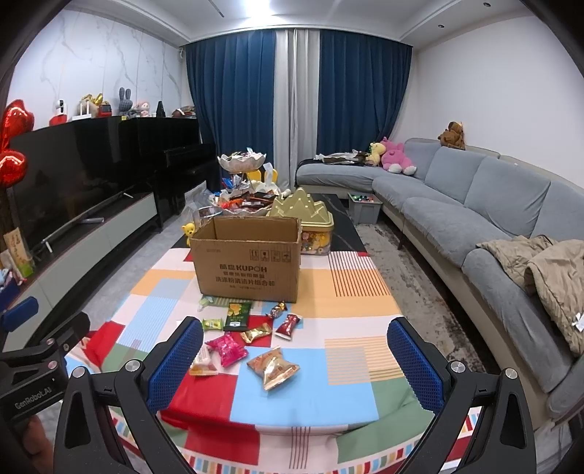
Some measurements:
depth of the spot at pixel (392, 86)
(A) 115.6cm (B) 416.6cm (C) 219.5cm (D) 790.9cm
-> (C)
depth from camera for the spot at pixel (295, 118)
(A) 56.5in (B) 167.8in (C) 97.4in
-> (C)
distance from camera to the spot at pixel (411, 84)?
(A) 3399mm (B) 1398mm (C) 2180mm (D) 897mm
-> (C)
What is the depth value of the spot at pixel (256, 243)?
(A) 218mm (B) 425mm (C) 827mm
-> (B)
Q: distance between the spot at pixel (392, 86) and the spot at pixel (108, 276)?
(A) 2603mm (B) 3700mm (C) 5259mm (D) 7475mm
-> (B)
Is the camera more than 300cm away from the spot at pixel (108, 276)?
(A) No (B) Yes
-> (A)
